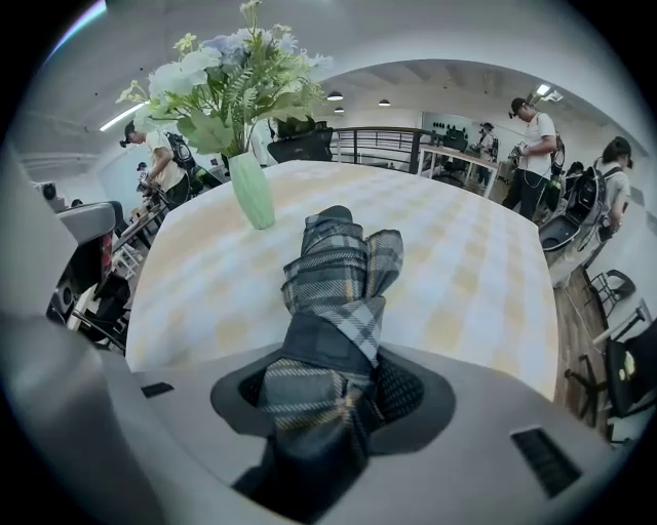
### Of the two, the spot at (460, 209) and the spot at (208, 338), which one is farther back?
The spot at (460, 209)

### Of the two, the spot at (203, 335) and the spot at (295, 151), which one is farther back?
The spot at (295, 151)

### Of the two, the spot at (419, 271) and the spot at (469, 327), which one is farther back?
The spot at (419, 271)

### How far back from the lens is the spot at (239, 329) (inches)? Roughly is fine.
Roughly 6 inches

